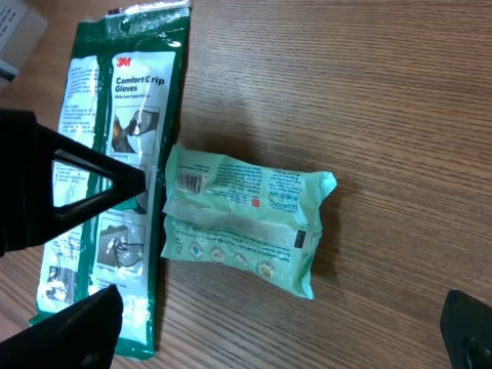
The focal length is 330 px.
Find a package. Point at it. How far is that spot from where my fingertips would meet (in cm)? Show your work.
Where the fingertips would meet: pixel (280, 305), depth ≈ 9.5 cm
Package: pixel (242, 220), depth ≈ 21.3 cm
Ahead = object depth − fingertip depth = 21.3 − 9.5 = 11.8 cm
Right of the fingertips ≈ -2.5 cm
Down from the fingertips ≈ -1.1 cm
Total distance = √(ahead² + right² + down²) = √(11.8² + (-2.5)² + (-1.1)²) = 12.1 cm
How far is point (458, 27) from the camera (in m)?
0.193
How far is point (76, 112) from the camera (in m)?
0.304
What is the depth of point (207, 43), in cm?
26.4
